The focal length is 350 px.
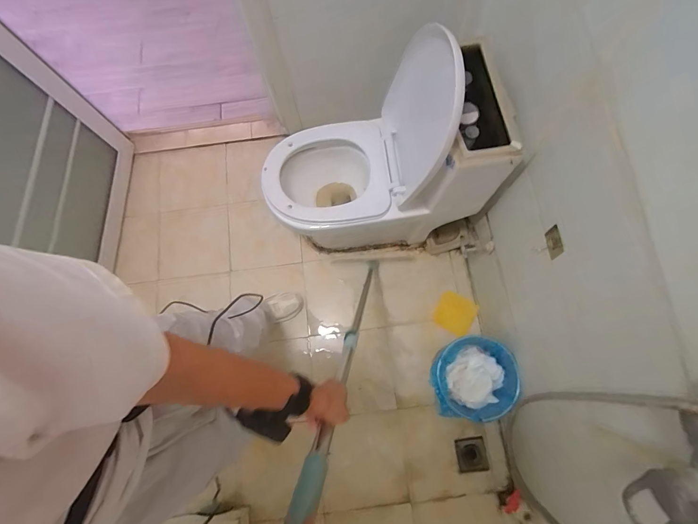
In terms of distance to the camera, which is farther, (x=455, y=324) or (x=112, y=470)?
(x=455, y=324)

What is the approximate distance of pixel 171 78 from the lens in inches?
67.48

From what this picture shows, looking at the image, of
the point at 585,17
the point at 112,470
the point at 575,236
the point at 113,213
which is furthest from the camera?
the point at 113,213

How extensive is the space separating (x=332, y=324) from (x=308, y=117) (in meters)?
1.017

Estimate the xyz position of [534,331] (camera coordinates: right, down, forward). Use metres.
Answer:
(0.649, 0.242, 1.209)

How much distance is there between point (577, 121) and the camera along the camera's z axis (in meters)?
1.090

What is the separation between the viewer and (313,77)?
4.939 feet

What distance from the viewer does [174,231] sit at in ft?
4.688

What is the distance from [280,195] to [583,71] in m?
0.961

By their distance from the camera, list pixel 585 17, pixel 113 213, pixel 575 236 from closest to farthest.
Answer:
pixel 585 17
pixel 575 236
pixel 113 213

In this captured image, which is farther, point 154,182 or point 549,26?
point 154,182

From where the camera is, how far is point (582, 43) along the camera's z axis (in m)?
0.971

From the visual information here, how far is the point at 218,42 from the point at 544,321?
190.3 centimetres

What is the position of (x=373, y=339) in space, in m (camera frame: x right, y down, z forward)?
(0.094, 0.299, 1.329)

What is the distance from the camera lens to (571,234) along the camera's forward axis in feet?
3.856

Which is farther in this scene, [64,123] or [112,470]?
[64,123]

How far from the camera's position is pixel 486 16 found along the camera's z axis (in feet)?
3.317

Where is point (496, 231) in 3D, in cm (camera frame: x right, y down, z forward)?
(56.4, -11.6, 131.8)

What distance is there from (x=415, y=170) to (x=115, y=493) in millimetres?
1009

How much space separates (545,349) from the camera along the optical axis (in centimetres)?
116.5

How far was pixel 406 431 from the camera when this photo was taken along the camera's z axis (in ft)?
3.921

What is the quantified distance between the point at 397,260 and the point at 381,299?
17.0cm

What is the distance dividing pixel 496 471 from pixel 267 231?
121.0cm
